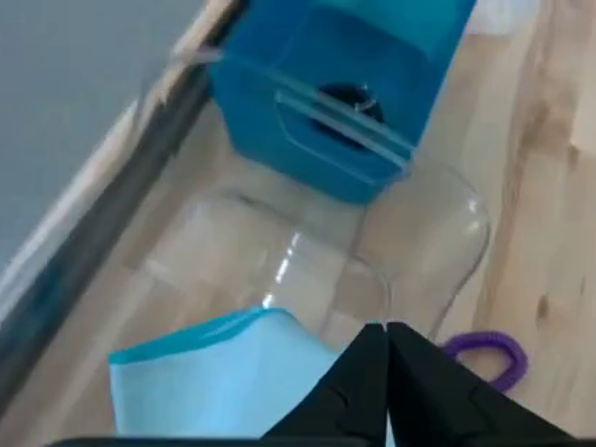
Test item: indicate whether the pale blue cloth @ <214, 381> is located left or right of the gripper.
left
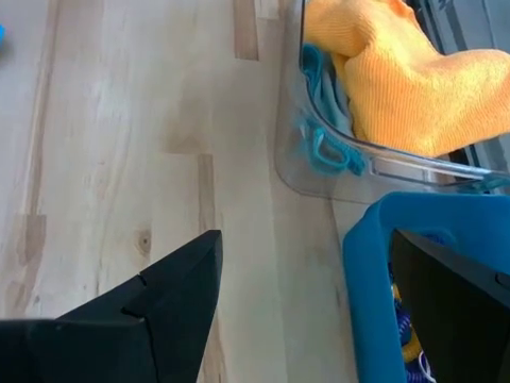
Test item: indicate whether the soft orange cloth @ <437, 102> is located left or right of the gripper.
right
